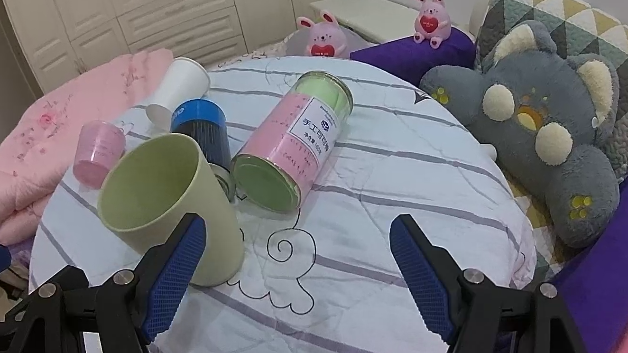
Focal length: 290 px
If the image were mistakenly rotated a full 360 degrees, which side of centre would the pale green cup near 165,180 land on, left or right? Answer in JSON.
Answer:
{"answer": "left"}
If the green lid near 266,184 and the pale green cup near 165,180 were packed in a box in reverse order from how the photo shows them, which side would the pale green cup near 165,180 be on, right or left? Answer in JSON.
Answer:
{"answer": "right"}
If the grey plush toy stays put and the green lid is nudged so they separate, which way is the green lid nudged, left or right, as the camera sees it? Answer in JSON.
Answer:
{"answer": "left"}
To fix the centring error on the grey plush toy, should the camera be rotated right or left? Answer in JSON.
Answer:
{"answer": "right"}
If you were aiming the camera, would you swing it right or left to put the white paper cup near 187,79 dead centre? Answer in JSON.
Answer:
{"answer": "left"}
Applying a synthetic depth-of-field filter focused right near the lens, which would lose more detail, the green lid or the grey plush toy? Answer in JSON.
Answer:
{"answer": "the grey plush toy"}
